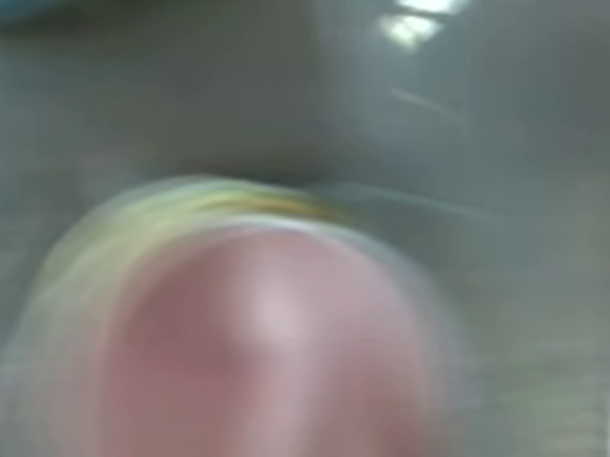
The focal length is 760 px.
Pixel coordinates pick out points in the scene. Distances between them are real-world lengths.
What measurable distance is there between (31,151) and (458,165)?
14.8cm

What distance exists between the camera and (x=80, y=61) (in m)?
0.24

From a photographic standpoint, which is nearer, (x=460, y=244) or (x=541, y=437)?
(x=460, y=244)

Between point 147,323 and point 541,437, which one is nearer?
point 147,323

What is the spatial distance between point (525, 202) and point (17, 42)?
0.18 meters

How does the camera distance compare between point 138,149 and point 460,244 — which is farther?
point 460,244

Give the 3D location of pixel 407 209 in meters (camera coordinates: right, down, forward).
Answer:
(0.036, -0.007, 0.274)

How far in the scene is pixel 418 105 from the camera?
0.27 m

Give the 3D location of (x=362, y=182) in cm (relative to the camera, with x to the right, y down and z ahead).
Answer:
(2.0, -1.6, 26.8)

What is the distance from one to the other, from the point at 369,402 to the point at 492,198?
0.289 feet

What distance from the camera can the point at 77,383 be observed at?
0.859 ft

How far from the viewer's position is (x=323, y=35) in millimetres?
255

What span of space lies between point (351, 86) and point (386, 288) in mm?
74

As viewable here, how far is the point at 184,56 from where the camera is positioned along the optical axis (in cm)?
24.6

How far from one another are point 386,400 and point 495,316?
0.170 ft

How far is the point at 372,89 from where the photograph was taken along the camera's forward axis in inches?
10.32

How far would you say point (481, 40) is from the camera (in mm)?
267

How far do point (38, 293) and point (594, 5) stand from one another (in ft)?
0.72

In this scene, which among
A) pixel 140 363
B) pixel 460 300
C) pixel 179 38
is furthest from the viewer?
pixel 460 300

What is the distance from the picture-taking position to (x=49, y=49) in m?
0.24

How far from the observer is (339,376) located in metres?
0.28

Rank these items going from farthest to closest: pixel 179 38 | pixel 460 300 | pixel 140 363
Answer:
pixel 460 300 → pixel 140 363 → pixel 179 38

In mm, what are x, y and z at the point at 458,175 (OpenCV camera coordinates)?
(54, -19, 275)
